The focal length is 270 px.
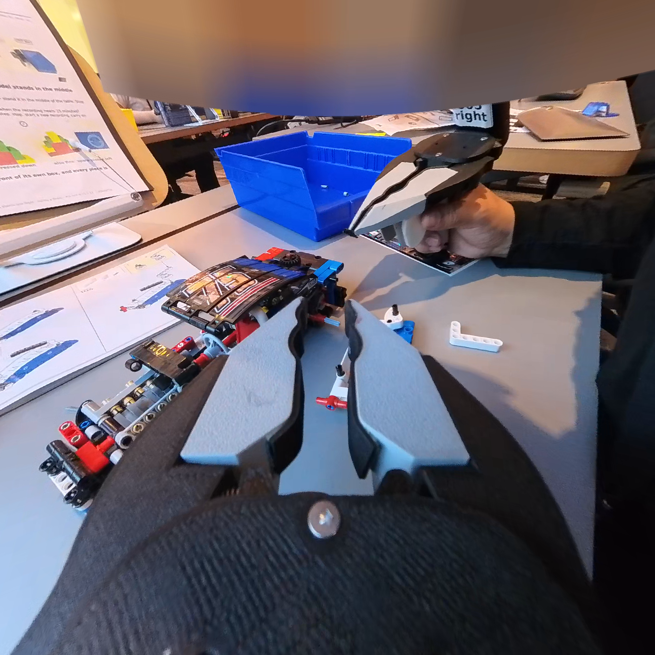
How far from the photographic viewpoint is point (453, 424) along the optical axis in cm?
7.1

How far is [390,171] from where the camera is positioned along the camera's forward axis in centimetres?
27.0

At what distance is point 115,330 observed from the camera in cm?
28.5

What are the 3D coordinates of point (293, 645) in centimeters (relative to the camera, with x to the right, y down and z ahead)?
(-0.5, 4.3, 3.7)

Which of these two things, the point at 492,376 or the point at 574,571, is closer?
the point at 574,571

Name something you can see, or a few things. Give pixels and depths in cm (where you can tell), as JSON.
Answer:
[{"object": "white L-shaped beam", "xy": [475, 338], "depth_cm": 23.5}, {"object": "blue bin", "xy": [311, 180]}, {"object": "open instruction booklet", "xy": [88, 319], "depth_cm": 30.3}]

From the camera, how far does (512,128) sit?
0.52m

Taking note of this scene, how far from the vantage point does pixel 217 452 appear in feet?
0.21

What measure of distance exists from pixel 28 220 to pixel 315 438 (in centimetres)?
43.2

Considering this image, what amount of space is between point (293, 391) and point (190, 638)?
5.0 cm

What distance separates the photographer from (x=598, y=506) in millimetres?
156

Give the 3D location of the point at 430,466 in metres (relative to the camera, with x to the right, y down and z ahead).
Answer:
(0.023, 0.032, 0.063)

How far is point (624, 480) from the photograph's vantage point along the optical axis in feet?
0.50

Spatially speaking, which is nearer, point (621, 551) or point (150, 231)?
point (621, 551)

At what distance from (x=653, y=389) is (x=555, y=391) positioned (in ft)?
0.19

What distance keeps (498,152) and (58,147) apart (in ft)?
1.73

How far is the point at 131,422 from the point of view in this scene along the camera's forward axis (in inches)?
6.74

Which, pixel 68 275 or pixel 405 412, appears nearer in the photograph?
pixel 405 412
